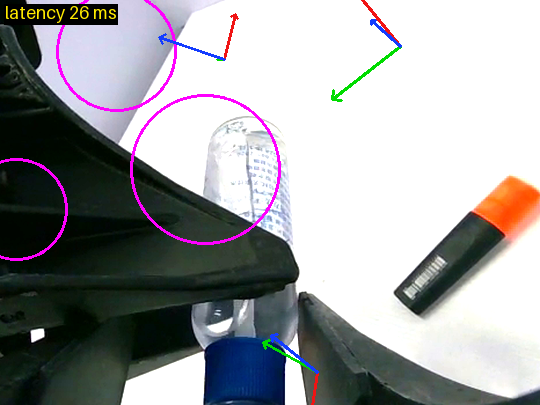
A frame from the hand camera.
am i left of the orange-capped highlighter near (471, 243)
yes

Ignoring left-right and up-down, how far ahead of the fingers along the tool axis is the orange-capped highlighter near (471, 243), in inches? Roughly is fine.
4 inches

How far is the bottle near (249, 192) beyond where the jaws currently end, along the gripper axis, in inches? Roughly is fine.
1 inch

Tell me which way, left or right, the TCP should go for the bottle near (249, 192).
right

